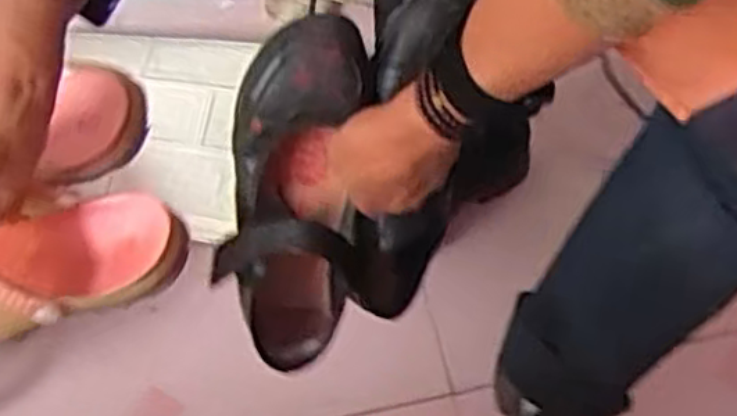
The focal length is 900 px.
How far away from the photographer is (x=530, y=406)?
79.8 cm

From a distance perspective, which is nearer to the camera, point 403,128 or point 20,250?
point 403,128

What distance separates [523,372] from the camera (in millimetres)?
812

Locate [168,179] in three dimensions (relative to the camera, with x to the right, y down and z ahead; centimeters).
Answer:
(-21.7, -3.1, 97.6)

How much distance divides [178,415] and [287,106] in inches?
17.90

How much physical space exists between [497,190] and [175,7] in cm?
45.8

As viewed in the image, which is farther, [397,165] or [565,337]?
[565,337]

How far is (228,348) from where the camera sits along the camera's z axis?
96.3 centimetres

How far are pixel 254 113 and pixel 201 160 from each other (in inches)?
16.33

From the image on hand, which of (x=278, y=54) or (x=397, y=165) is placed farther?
(x=278, y=54)

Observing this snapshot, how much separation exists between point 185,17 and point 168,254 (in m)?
0.62

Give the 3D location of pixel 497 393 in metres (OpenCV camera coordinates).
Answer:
(0.129, 0.185, 0.905)

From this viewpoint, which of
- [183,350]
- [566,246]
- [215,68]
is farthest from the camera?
[215,68]

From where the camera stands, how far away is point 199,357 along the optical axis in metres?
0.95

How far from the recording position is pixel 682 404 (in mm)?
930

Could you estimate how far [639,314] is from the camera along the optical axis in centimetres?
68.4

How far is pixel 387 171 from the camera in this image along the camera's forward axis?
1.713 ft

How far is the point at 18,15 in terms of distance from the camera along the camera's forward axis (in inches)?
18.79

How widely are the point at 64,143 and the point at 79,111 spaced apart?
0.03 metres

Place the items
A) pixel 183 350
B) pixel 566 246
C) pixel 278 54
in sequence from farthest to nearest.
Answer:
pixel 183 350
pixel 566 246
pixel 278 54

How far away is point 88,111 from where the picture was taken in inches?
24.75

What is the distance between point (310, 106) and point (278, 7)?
61.2cm

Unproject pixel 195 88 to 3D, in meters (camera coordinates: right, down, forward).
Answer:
(-0.199, -0.138, 1.031)
